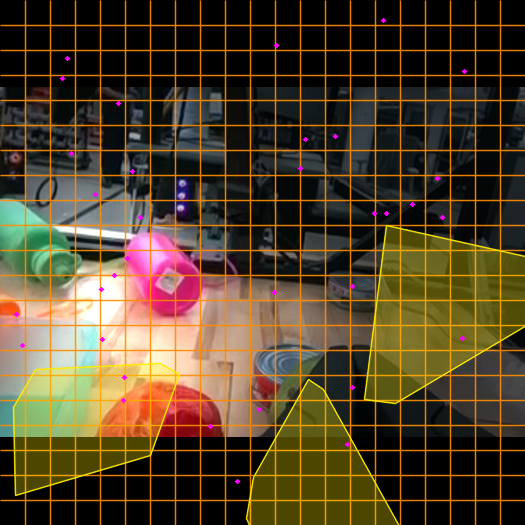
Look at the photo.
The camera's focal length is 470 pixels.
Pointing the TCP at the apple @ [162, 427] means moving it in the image down.
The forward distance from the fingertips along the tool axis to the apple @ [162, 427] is 13.3 cm.
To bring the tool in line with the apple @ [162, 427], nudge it left.
